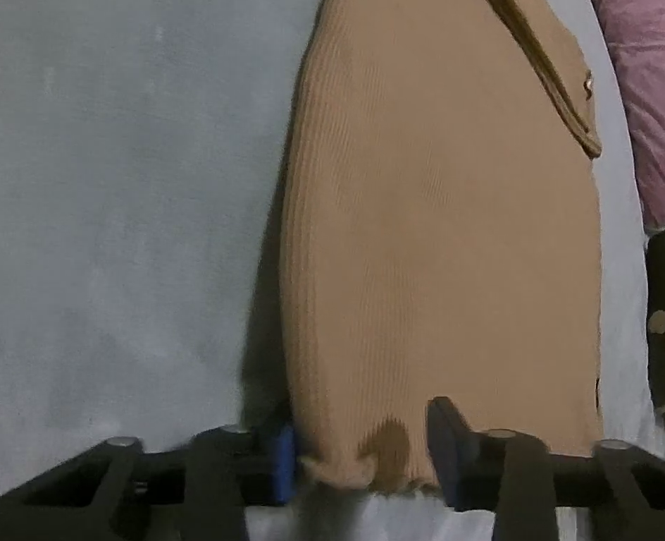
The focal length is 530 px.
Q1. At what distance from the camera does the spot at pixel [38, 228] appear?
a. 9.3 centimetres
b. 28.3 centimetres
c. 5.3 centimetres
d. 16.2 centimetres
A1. a.

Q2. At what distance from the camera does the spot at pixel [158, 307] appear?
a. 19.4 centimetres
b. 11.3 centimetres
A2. b.

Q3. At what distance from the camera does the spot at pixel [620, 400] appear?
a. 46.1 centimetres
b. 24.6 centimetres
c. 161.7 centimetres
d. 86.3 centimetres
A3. a.

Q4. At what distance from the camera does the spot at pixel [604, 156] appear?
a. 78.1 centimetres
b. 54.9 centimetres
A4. b.

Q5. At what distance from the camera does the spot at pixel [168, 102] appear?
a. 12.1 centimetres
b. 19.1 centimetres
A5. a.

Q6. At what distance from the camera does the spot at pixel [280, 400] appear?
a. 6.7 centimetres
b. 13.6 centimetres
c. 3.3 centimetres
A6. b.

